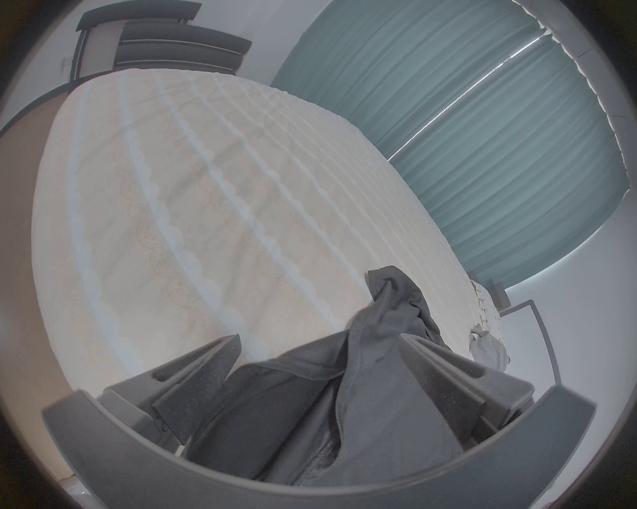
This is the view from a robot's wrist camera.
**Question:** is the spot at column 317, row 282 nearer to camera compared to the spot at column 363, row 273
Yes or no?
**Answer:** yes

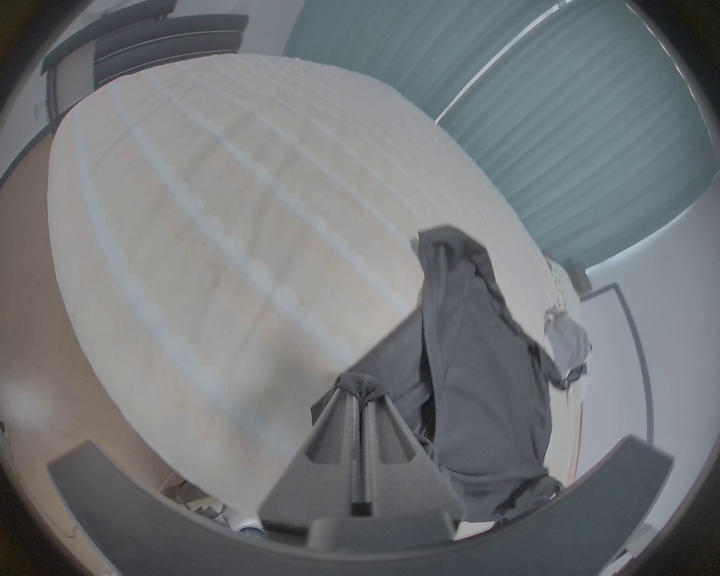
**Question:** is the spot at column 301, row 261 nearer to camera compared to the spot at column 514, row 309
Yes or no?
**Answer:** yes

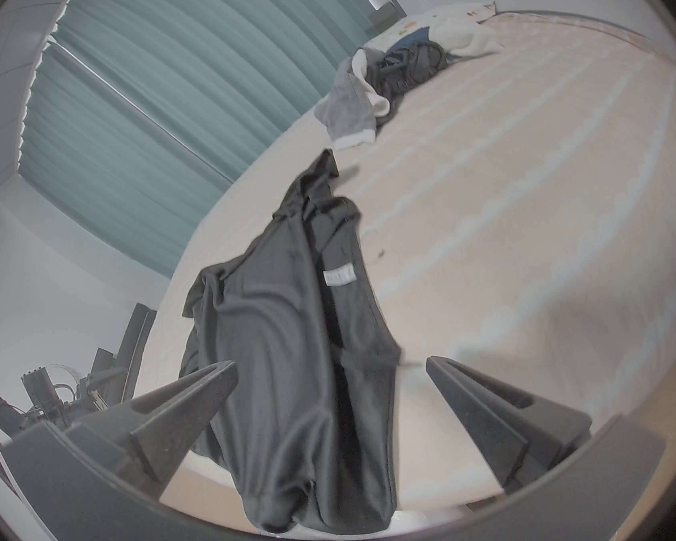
**Question:** is the spot at column 406, row 311 nearer to camera compared to the spot at column 276, row 354
Yes or no?
**Answer:** yes

